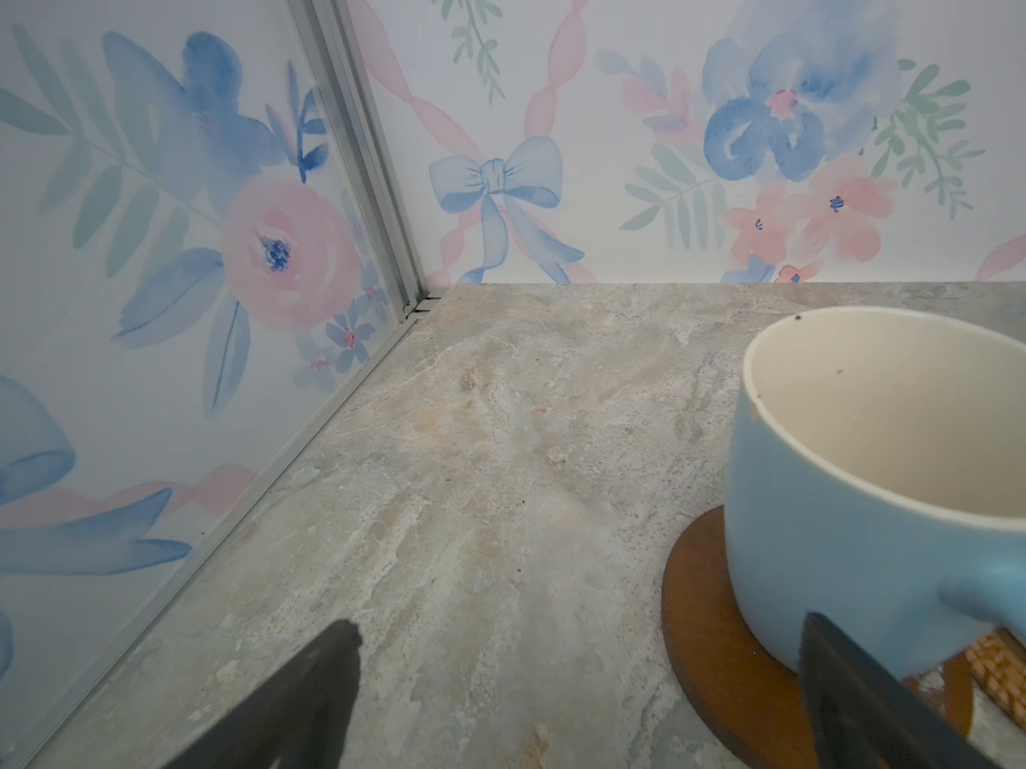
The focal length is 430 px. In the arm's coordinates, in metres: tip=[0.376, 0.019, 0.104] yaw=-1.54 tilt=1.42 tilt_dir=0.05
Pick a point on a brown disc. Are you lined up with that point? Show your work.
Brown disc: pixel (745, 695)
Going straight down, the gripper lands: below the image
Gap right in the image ≈ 0.056 m
Gap up in the image ≈ 0.020 m
Image right, in the arm's axes = (cos(yaw), sin(yaw)) = (cos(-1.54), sin(-1.54)) = (0.031, -1.000)
Image up, in the arm's axes = (-sin(yaw), cos(yaw)) = (1.000, 0.031)
Move = gap right × image right + gap up × image up = 0.056 × (0.031, -1.000) + 0.020 × (1.000, 0.031) = (0.022, -0.055) m
Goal = tip + move = (0.376, 0.019) + (0.022, -0.055) = (0.398, -0.036) m
Distance to move = √(0.022² + (-0.055)²) = 0.059 m
Lined up (within 0.02 m)? 0.059 ≥ 0.02, so no
